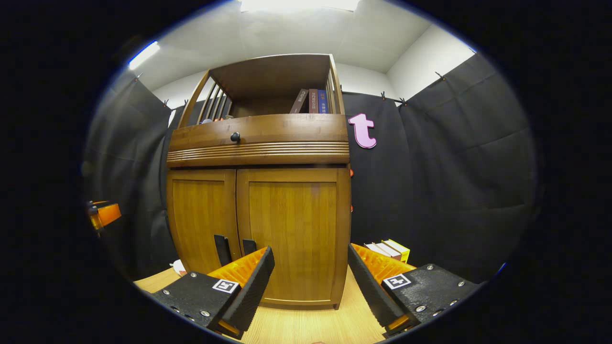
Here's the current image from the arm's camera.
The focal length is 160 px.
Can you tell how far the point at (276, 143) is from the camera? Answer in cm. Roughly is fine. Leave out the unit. 37
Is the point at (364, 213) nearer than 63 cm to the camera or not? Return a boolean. false
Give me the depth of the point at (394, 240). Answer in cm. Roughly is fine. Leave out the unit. 86
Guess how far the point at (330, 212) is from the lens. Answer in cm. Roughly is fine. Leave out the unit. 36
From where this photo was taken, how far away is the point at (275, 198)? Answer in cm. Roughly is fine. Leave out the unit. 36
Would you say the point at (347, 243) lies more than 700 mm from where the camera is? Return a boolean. false
